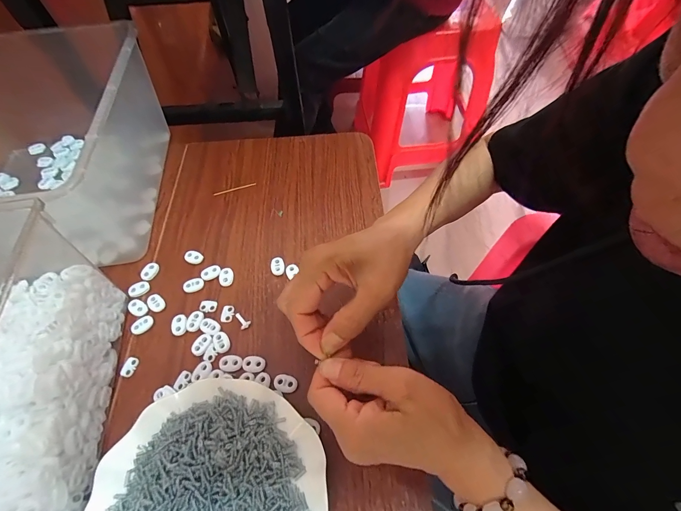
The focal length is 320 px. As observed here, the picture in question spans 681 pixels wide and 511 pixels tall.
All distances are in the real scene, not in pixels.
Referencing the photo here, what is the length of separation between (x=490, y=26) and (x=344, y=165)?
2.145ft

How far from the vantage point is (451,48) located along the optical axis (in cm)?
77.9

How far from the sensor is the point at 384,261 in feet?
0.767

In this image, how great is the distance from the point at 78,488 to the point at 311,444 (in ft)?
0.617

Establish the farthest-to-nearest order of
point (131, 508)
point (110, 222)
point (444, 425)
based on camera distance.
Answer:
point (110, 222)
point (131, 508)
point (444, 425)

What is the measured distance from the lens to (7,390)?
0.810ft

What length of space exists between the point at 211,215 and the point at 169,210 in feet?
0.183

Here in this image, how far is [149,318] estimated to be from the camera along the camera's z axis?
1.129 ft

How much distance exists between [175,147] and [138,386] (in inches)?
13.59

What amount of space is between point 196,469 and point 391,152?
95.5cm

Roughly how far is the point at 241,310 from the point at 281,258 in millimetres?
75

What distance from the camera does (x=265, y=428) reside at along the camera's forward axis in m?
0.270

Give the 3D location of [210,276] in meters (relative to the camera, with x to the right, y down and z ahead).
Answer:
(-0.151, 0.025, 0.367)

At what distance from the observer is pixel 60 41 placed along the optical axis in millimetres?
403

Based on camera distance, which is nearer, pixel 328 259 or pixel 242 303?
pixel 328 259

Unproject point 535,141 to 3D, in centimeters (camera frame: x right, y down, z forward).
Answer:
(23.8, -13.9, 38.6)

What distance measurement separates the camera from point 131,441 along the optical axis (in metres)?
0.272

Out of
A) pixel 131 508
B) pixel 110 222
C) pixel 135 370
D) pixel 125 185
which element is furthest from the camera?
pixel 125 185

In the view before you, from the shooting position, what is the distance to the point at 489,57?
0.840 m

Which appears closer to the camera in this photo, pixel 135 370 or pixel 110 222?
pixel 135 370

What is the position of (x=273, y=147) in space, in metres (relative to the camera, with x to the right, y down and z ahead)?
(-0.100, -0.163, 0.477)

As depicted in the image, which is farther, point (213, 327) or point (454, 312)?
point (454, 312)

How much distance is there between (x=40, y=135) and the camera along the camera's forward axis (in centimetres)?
54.3
